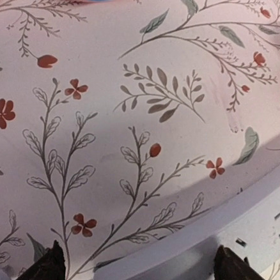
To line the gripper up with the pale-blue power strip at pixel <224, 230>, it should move four centimetres right and one centimetre up.
